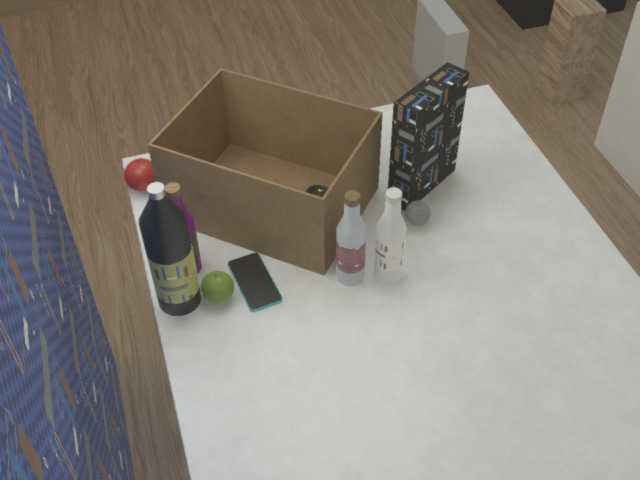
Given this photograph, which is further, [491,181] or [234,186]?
[491,181]

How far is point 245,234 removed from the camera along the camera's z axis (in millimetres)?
1697

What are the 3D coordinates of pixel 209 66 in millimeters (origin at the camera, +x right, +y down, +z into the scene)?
(-502, -789, 3613)

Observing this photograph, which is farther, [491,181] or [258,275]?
[491,181]

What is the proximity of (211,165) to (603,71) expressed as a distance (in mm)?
2531

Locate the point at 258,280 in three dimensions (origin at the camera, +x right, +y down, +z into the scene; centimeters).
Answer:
(-12.8, 8.4, 165.7)

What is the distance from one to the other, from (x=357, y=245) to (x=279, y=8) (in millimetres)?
2670

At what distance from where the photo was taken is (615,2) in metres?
3.845

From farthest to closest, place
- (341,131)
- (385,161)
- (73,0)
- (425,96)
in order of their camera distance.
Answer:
(73,0), (385,161), (341,131), (425,96)

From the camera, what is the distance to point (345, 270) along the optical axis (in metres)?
1.621

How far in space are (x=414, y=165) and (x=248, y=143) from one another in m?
0.450

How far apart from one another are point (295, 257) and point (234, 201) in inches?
6.87

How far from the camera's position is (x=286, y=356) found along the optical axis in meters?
1.534

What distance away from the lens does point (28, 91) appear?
349.6 cm

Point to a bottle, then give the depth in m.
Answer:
(169, 253), 1.472 m

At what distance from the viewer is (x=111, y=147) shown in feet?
10.580

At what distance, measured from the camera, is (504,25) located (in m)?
3.823

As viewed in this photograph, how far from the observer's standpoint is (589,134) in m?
3.247
